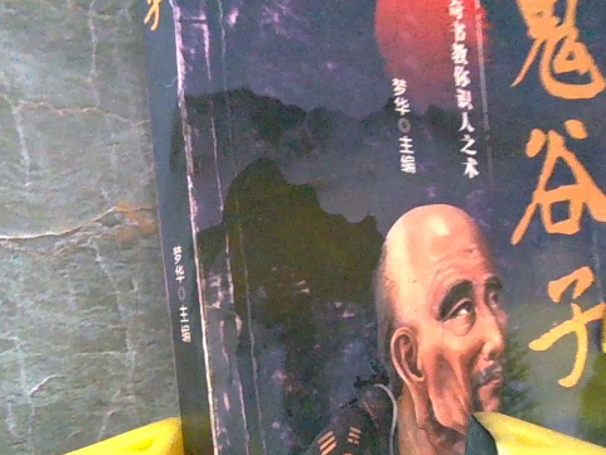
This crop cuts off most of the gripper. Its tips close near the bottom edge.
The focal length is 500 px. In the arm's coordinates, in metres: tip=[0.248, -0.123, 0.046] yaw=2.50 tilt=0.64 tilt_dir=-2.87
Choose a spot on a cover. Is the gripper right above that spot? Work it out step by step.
Cover: at (410, 179)
Going straight down, the gripper lands at: (342, 439)
Gap right in the picture ≈ 0.017 m
Gap up in the picture ≈ 0.052 m
Picture right, in the arm's axes = (cos(yaw), sin(yaw)) = (cos(2.50), sin(2.50)) = (-0.801, 0.598)
Picture up, in the arm's axes = (-sin(yaw), cos(yaw)) = (-0.598, -0.801)
Move = gap right × picture right + gap up × picture up = 0.017 × (-0.801, 0.598) + 0.052 × (-0.598, -0.801) = (-0.045, -0.031) m
Target = tip + move = (0.248, -0.123) + (-0.045, -0.031) = (0.203, -0.154) m
Distance to move = √((-0.045)² + (-0.031)²) = 0.055 m
Lined up (within 0.02 m)? 0.055 ≥ 0.02, so no
